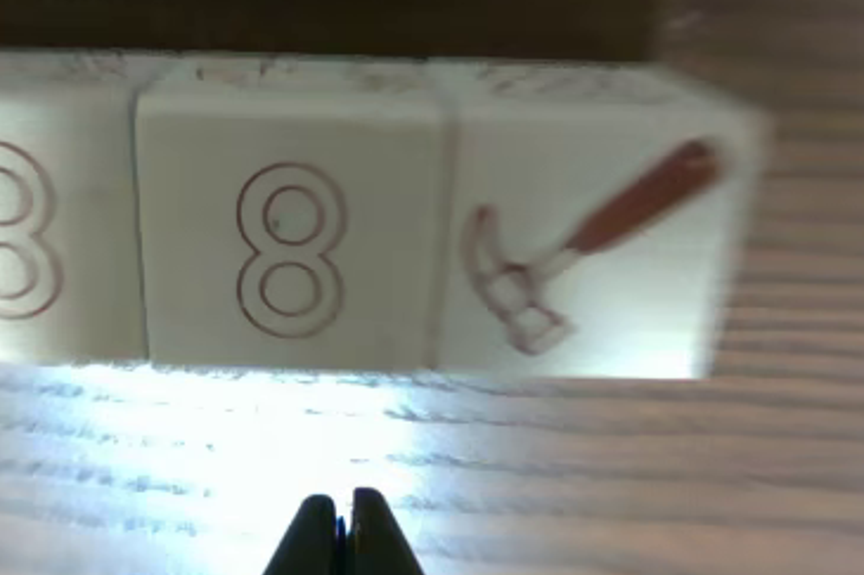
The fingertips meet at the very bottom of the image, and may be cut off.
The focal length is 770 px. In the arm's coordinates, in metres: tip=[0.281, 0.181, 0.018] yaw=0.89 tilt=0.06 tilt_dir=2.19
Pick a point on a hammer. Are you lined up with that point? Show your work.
Hammer: at (507, 280)
Where the gripper would land: (326, 434)
Offset right in the image ~ 0.018 m
Offset up in the image ~ 0.038 m
Image right, in the arm's axes = (cos(yaw), sin(yaw)) = (cos(0.89), sin(0.89)) = (0.629, 0.777)
Image up, in the arm's axes = (-sin(yaw), cos(yaw)) = (-0.777, 0.629)
Move = offset right * image right + offset up * image up = 0.018 * (0.629, 0.777) + 0.038 * (-0.777, 0.629) = (-0.018, 0.038) m
New position = tip + move = (0.281, 0.181) + (-0.018, 0.038) = (0.263, 0.219) m
Distance to move = sqrt((-0.018)**2 + 0.038**2) = 0.042 m
Lined up (within 0.02 m)? 0.042 >= 0.02, so no
